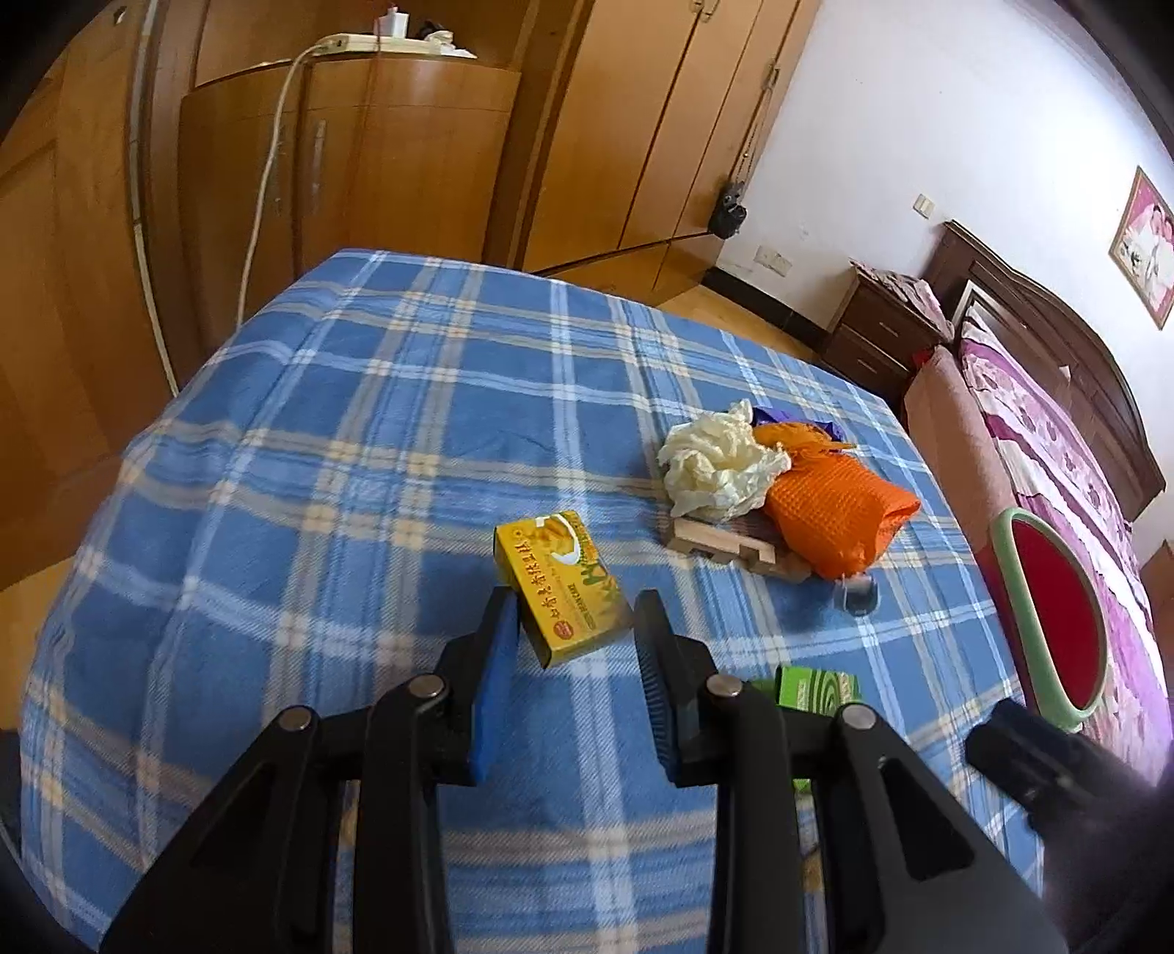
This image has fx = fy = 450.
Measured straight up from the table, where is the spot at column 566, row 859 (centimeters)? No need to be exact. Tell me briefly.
Its height is 0 cm.
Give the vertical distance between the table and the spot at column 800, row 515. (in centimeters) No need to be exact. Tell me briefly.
Its height is 3 cm.
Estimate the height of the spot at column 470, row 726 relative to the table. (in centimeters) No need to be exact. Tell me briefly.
It's 7 cm up.
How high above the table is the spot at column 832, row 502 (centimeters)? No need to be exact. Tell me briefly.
It's 4 cm up.
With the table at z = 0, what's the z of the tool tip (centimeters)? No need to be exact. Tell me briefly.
The drop is 3 cm.
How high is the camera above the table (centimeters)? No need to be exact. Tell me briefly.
It's 15 cm up.
